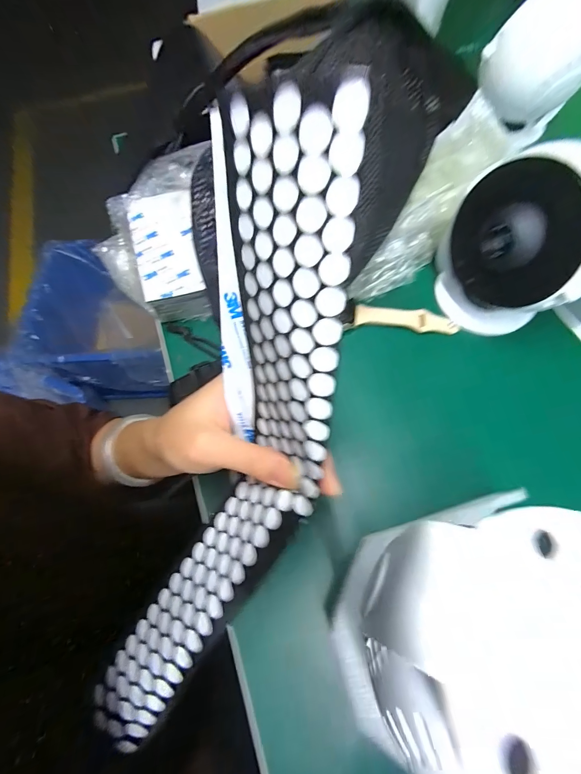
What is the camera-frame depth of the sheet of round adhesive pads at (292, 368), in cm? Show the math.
Edges: (267, 86), (132, 753)
True span across the line of sight ~ 33.0 cm
Span in pixels = sqrt((267 - 132)**2 + (753 - 86)**2) = 681 px
Focal length ~ 330 px
Distance from the camera = focal length * true span / span in pixels = 330 * 33.0 / 681 = 16.0 cm
